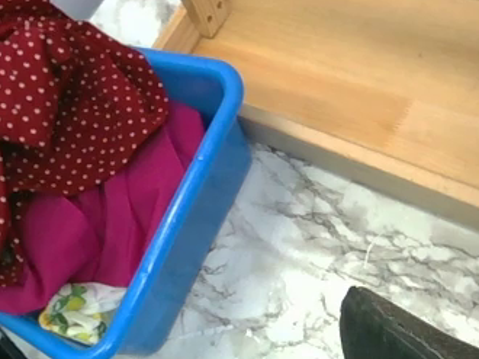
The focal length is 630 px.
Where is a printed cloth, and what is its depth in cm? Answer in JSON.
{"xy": [83, 311], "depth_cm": 58.2}
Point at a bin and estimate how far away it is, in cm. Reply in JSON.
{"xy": [199, 210], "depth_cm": 59.1}
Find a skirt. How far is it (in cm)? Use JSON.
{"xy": [25, 108], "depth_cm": 52.6}
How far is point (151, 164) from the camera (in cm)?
60.1
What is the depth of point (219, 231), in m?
0.67
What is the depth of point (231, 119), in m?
0.56
